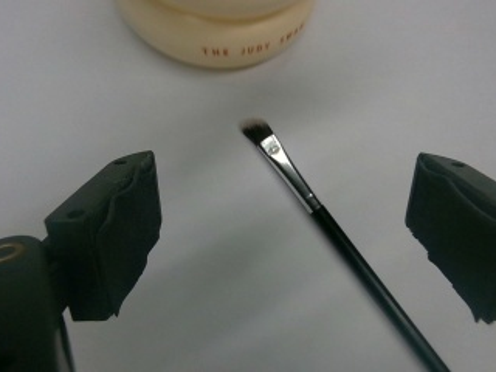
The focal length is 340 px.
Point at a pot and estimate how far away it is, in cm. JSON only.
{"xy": [216, 30], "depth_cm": 14.1}
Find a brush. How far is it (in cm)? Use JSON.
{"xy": [329, 225], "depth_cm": 15.7}
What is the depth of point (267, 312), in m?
0.14
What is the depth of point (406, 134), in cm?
17.9
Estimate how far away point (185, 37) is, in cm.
14.5
